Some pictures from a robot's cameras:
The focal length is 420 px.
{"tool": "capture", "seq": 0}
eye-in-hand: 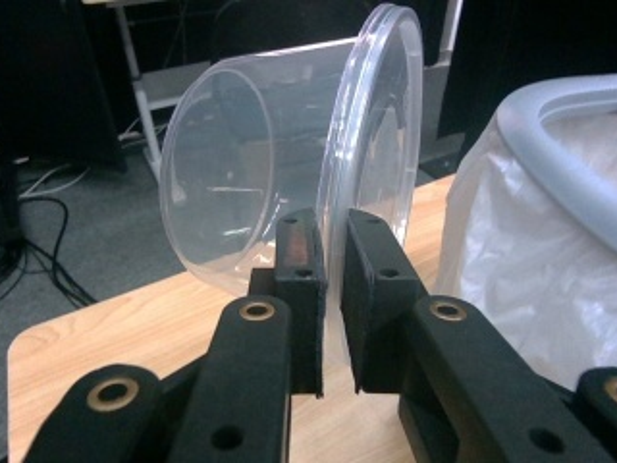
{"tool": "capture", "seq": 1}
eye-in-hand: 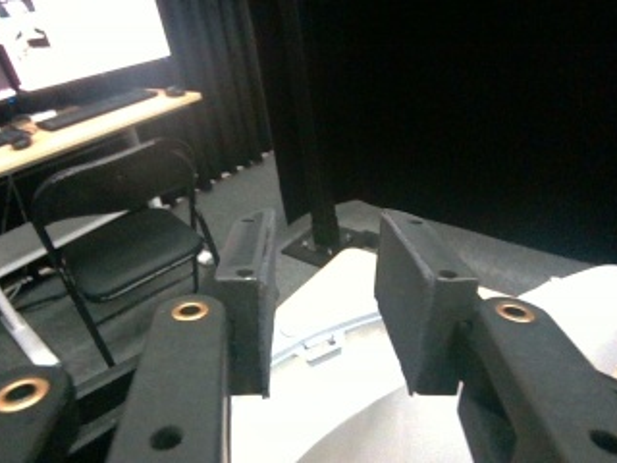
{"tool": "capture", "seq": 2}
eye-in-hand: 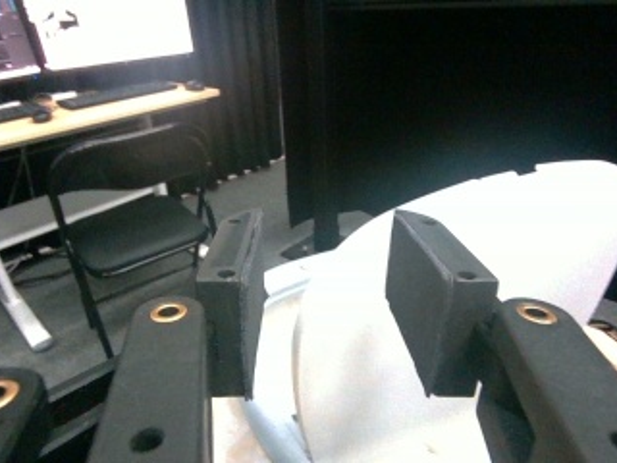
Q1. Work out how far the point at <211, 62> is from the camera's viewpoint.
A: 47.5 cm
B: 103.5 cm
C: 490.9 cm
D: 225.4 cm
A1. D: 225.4 cm

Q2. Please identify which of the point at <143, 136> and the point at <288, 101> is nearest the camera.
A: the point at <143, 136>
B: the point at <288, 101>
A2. A: the point at <143, 136>

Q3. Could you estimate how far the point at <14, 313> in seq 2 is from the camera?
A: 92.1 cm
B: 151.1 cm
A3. B: 151.1 cm

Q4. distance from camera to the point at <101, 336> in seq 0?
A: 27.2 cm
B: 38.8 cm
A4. B: 38.8 cm

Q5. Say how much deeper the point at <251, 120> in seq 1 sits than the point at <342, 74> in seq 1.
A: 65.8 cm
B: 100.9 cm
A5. B: 100.9 cm

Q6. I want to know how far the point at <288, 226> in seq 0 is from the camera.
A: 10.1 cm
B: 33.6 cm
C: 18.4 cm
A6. A: 10.1 cm

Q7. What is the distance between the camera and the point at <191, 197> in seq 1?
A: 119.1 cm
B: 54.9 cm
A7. A: 119.1 cm

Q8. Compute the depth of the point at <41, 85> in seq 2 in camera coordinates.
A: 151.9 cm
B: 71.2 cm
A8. A: 151.9 cm

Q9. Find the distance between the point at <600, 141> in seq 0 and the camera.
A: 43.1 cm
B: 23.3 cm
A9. B: 23.3 cm

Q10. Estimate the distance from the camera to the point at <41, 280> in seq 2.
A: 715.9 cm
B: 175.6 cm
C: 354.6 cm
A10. B: 175.6 cm

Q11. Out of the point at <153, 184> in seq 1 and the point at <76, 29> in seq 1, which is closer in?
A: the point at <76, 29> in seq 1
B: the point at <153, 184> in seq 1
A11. B: the point at <153, 184> in seq 1

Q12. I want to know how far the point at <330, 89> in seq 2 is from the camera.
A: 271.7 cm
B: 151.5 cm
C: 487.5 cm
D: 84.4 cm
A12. B: 151.5 cm

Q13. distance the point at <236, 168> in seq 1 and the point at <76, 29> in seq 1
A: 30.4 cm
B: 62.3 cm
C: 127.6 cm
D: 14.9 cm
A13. C: 127.6 cm

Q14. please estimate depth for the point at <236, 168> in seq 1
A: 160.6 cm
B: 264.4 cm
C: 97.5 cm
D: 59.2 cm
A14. B: 264.4 cm

